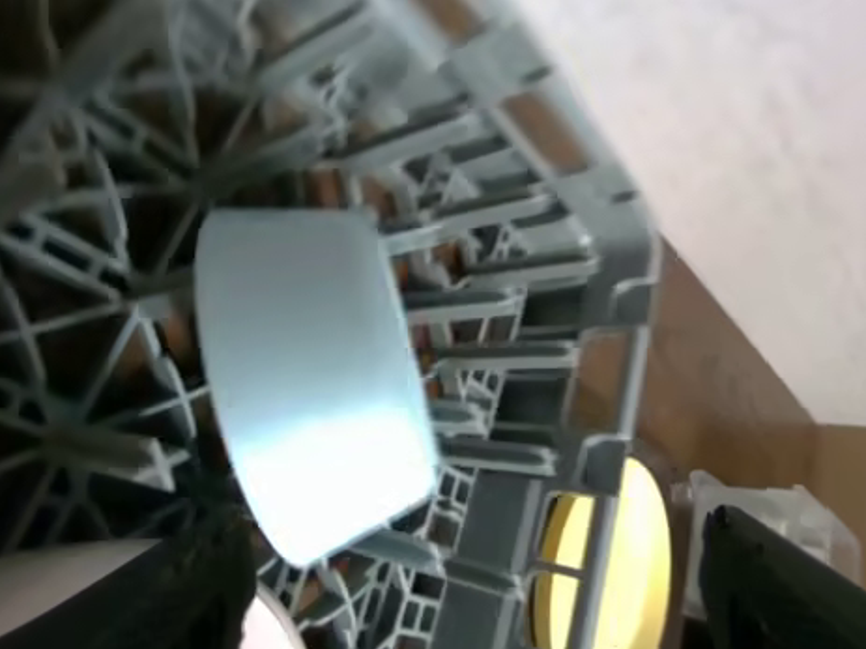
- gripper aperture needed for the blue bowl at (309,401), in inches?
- 2.2 in
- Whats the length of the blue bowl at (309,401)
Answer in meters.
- 0.102 m
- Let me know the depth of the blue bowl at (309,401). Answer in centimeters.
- 15.9 cm
